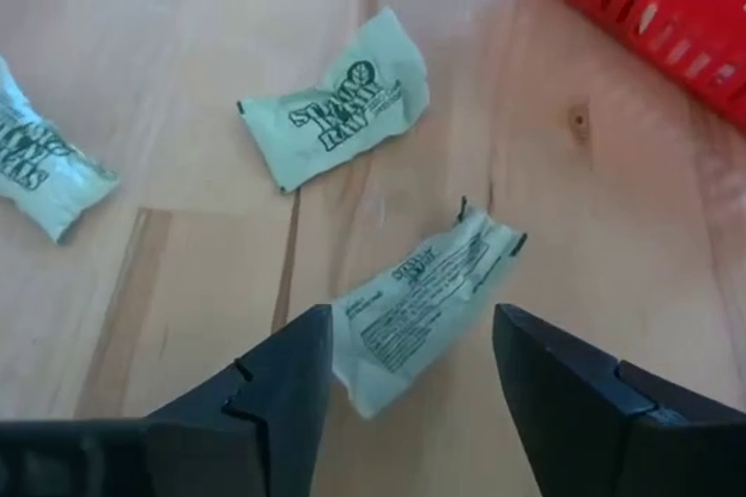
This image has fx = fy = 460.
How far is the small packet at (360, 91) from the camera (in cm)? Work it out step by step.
Physical size ≈ 5.5 cm
Endpoints: (263, 153), (420, 54)
Size in the image = √((420 − 263)² + (153 − 54)²) = 186 px
Depth = focal length × physical size / size in the image = 460 × 5.5 / 186 = 13.6 cm
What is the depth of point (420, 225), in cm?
12.9
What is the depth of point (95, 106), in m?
0.139
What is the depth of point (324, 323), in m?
0.098
